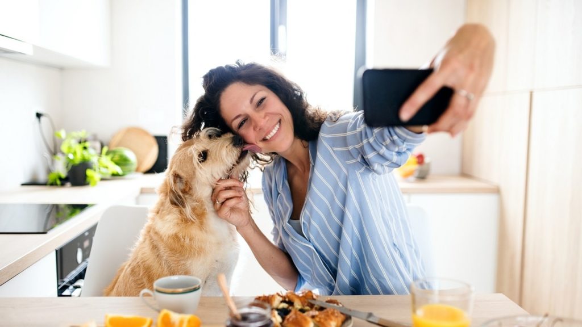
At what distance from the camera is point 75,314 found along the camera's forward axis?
1110 millimetres

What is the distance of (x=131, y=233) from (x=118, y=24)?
2.34 metres

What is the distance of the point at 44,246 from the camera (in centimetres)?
170

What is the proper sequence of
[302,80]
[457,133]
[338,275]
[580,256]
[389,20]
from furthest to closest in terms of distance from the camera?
[389,20] > [580,256] > [302,80] > [338,275] > [457,133]

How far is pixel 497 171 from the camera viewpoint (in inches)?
125

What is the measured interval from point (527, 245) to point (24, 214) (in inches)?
107

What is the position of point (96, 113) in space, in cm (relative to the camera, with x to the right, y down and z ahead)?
(-153, -39, 371)

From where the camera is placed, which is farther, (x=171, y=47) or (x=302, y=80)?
(x=171, y=47)

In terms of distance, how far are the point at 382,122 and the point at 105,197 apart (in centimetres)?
201

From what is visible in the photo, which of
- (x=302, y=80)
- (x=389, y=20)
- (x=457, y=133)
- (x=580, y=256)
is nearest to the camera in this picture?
(x=457, y=133)

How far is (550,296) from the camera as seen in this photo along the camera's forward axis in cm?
255

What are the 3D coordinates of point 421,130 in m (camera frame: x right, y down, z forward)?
(0.30, -0.08, 1.08)

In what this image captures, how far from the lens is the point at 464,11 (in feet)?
12.2

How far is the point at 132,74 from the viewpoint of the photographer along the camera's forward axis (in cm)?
372

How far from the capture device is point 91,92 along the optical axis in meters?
3.70

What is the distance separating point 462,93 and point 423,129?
182 millimetres

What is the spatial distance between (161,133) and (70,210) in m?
1.65

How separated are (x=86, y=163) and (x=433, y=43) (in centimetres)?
269

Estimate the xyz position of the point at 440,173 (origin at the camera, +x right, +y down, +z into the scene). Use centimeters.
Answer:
(122, 8, 384)

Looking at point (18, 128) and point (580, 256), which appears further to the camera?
point (18, 128)

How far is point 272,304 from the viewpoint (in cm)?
105

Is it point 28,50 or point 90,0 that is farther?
point 90,0

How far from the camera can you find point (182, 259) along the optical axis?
5.56 feet
